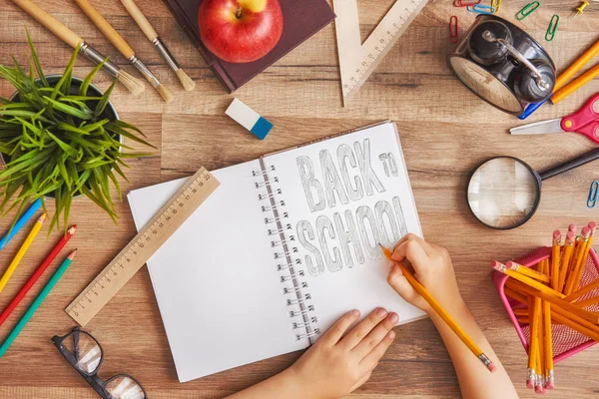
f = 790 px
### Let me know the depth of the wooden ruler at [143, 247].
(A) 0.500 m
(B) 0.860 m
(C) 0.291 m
(B) 0.860 m

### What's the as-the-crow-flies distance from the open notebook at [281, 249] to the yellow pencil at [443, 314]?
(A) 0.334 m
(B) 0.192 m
(B) 0.192 m

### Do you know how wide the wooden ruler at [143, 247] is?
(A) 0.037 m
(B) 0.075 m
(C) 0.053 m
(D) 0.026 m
(D) 0.026 m

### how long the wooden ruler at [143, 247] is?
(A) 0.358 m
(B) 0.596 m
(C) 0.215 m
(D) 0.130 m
(C) 0.215 m

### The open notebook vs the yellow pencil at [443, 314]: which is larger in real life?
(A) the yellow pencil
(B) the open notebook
(B) the open notebook

